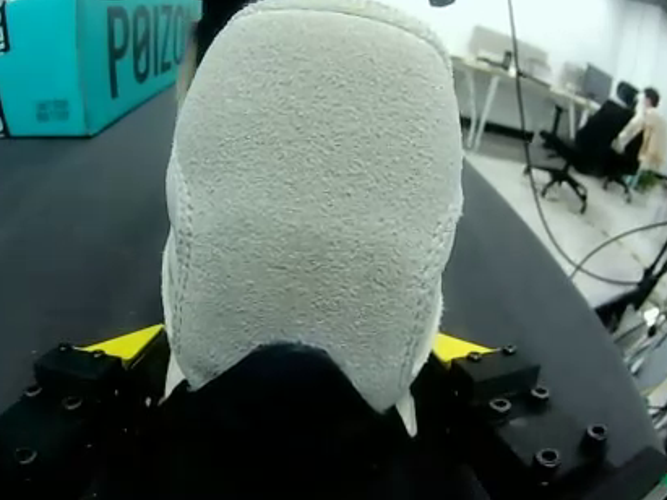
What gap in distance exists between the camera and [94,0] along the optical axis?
19.7cm

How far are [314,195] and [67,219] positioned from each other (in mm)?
193

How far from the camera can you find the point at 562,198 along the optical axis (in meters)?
2.352

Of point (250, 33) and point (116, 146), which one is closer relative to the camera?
point (250, 33)

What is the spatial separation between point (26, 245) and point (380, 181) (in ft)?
0.665

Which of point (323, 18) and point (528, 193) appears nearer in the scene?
point (323, 18)

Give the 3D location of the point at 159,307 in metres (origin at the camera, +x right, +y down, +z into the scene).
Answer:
(-0.076, 0.028, 0.138)

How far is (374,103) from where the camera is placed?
0.061 metres

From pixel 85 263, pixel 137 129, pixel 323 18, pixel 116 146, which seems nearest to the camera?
pixel 323 18

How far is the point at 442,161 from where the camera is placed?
66 millimetres

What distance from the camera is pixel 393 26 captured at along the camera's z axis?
0.193ft

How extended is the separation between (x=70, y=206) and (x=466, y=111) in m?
3.696

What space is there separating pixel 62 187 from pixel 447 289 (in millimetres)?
270

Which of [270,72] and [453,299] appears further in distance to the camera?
[453,299]

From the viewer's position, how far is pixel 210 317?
0.227 ft

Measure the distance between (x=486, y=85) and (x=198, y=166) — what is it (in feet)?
11.285

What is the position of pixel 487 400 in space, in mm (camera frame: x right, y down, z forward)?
(37, 36, 70)

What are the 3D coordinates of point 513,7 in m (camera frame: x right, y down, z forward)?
(1.963, -2.349, 2.493)

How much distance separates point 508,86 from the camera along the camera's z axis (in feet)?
9.695

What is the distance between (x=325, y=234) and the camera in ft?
0.215

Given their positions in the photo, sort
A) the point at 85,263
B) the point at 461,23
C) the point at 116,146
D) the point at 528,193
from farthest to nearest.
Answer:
the point at 461,23 > the point at 528,193 > the point at 116,146 > the point at 85,263

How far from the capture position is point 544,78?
2.946 meters
